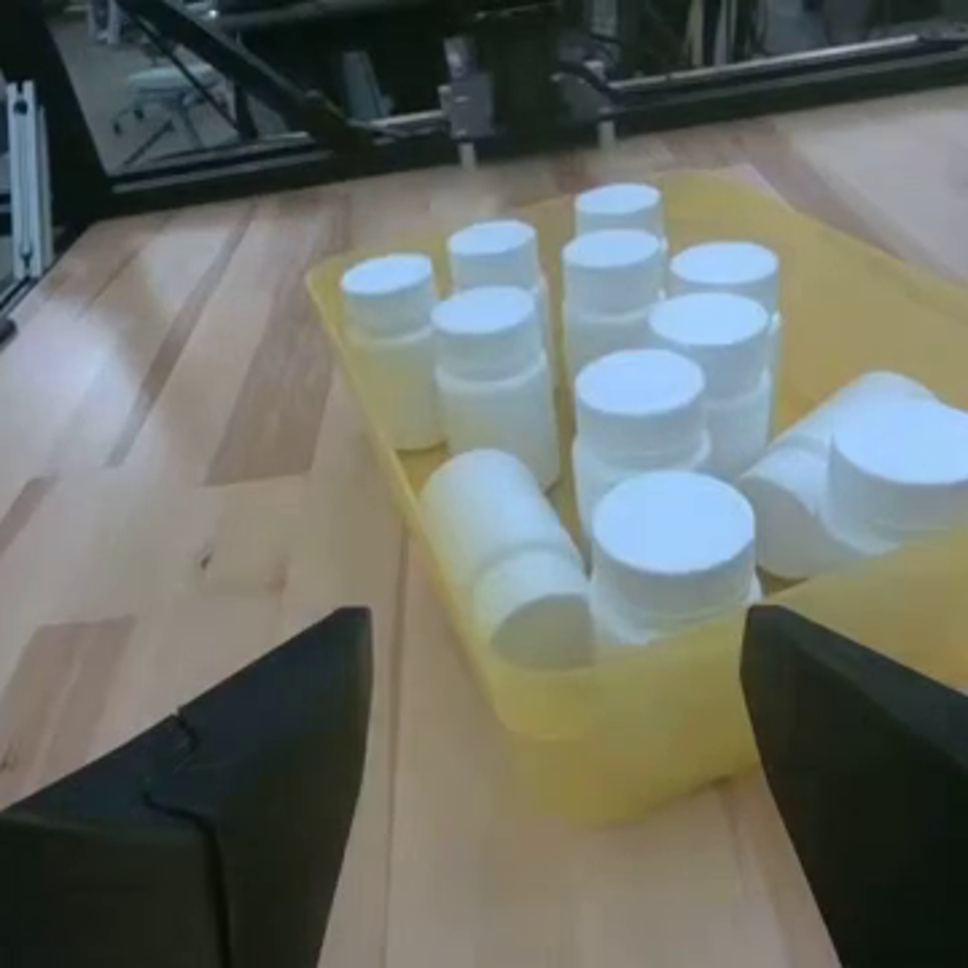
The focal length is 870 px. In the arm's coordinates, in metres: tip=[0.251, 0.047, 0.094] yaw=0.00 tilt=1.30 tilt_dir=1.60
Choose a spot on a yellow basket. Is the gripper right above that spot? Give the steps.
Yellow basket: at (625, 730)
Spot straight below the gripper: below the image
Error right in the image ≈ 0.013 m
Error up in the image ≈ 0.046 m
Image right, in the arm's axes = (cos(yaw), sin(yaw)) = (cos(0.00), sin(0.00)) = (1.000, 0.000)
Image up, in the arm's axes = (-sin(yaw), cos(yaw)) = (0.000, 1.000)
Move = error right × image right + error up × image up = 0.013 × (1.000, 0.000) + 0.046 × (0.000, 1.000) = (0.013, 0.046) m
Goal = tip + move = (0.251, 0.047) + (0.013, 0.046) = (0.264, 0.093) m
Length of the move = √(0.013² + 0.046²) = 0.048 m
Lined up (within 0.02 m)? 0.048 ≥ 0.02, so no
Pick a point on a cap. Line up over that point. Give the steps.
Cap: at (385, 283)
Spot straight below the gripper: below the image
Error right in the image ≈ -0.051 m
Error up in the image ≈ 0.232 m
Image right, in the arm's axes = (cos(yaw), sin(yaw)) = (cos(0.00), sin(0.00)) = (1.000, 0.000)
Image up, in the arm's axes = (-sin(yaw), cos(yaw)) = (0.000, 1.000)
Move = error right × image right + error up × image up = -0.051 × (1.000, 0.000) + 0.232 × (0.000, 1.000) = (-0.051, 0.232) m
Goal = tip + move = (0.251, 0.047) + (-0.051, 0.232) = (0.200, 0.279) m
Length of the move = √((-0.051)² + 0.232²) = 0.238 m
Lined up before moving (within 0.02 m)? 0.238 ≥ 0.02, so no
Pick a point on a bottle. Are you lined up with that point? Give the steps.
Bottle: at (493, 367)
Spot straight below the gripper: below the image
Error right in the image ≈ -0.013 m
Error up in the image ≈ 0.180 m
Image right, in the arm's axes = (cos(yaw), sin(yaw)) = (cos(0.00), sin(0.00)) = (1.000, 0.000)
Image up, in the arm's axes = (-sin(yaw), cos(yaw)) = (0.000, 1.000)
Move = error right × image right + error up × image up = -0.013 × (1.000, 0.000) + 0.180 × (0.000, 1.000) = (-0.013, 0.180) m
Goal = tip + move = (0.251, 0.047) + (-0.013, 0.180) = (0.238, 0.227) m
Length of the move = √((-0.013)² + 0.180²) = 0.180 m
Lined up (within 0.02 m)? 0.180 ≥ 0.02, so no
